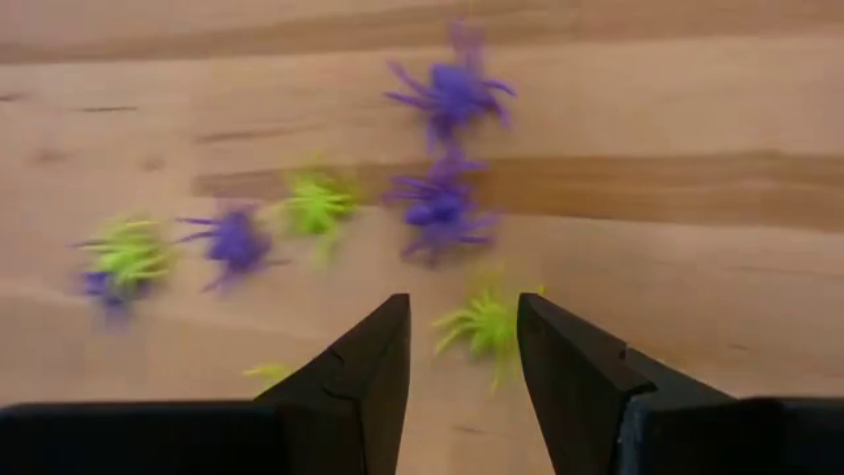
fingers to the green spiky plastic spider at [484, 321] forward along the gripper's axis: 0.4 in
